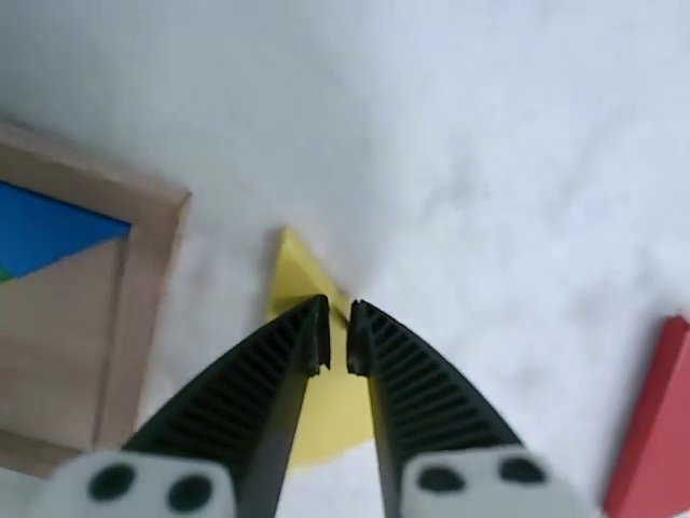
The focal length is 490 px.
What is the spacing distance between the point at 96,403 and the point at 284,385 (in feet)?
0.28

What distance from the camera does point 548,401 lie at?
5.67 inches

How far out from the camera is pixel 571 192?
111mm

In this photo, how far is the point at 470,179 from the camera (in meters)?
0.11

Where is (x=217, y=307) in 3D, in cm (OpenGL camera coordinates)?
(-3.4, -1.6, -13.7)

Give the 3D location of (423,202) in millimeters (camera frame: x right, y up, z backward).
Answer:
(20, 12, -114)

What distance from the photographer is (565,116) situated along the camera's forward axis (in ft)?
0.34

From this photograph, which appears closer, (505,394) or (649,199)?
(649,199)

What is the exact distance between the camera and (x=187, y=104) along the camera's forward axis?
108 mm

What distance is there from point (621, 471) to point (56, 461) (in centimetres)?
18.2

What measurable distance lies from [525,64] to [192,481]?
0.10 m

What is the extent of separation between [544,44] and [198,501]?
101mm

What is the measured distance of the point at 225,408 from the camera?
0.304 feet

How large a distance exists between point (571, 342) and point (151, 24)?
12.8 cm

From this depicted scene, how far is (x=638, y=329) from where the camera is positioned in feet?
0.43

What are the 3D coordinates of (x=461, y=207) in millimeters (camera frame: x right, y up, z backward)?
(29, 10, -114)

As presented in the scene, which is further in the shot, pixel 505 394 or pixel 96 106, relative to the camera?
pixel 505 394

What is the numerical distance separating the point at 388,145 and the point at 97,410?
12.6cm

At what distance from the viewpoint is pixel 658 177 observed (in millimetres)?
109

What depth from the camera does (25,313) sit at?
138 mm
